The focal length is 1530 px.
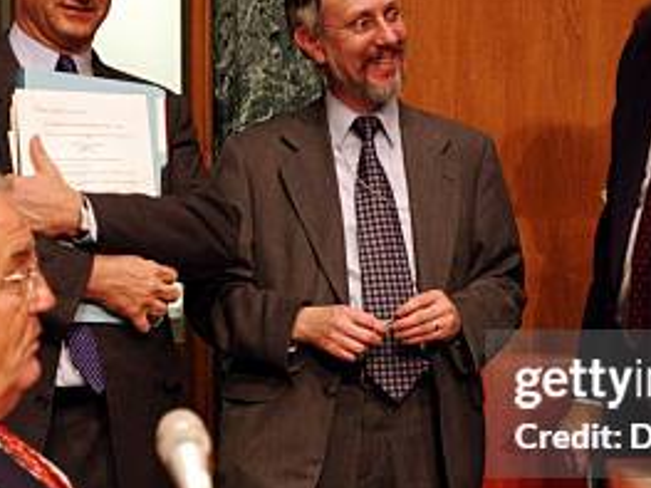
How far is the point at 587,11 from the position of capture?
13.4 ft

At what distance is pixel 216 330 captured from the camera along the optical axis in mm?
2953

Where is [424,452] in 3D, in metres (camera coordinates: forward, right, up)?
(2.92, 0.19, -0.40)

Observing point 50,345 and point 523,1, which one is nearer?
point 50,345

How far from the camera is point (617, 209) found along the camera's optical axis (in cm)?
262

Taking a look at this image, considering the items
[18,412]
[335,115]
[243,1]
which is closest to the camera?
[18,412]

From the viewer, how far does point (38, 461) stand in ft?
6.09

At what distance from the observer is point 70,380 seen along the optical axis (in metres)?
2.67

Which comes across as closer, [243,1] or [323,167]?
[323,167]

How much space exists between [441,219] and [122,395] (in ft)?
2.41

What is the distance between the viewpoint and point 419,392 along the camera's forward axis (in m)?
2.93

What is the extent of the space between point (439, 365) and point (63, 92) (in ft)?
2.85

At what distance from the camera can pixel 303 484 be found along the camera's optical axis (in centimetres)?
286

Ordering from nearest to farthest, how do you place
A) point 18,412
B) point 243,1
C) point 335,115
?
point 18,412
point 335,115
point 243,1

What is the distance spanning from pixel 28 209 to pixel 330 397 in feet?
2.31

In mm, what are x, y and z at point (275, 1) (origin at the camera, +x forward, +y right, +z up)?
(3768, -122, 599)

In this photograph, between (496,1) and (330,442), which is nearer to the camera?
(330,442)

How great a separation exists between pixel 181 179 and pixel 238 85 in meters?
0.93

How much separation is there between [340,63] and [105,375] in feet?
2.68

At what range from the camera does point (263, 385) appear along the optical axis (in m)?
2.93

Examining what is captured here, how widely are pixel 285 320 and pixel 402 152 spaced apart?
1.48 feet

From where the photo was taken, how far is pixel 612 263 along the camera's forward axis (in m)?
2.63

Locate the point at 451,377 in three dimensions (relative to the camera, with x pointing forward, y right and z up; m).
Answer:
(2.92, 0.24, -0.26)
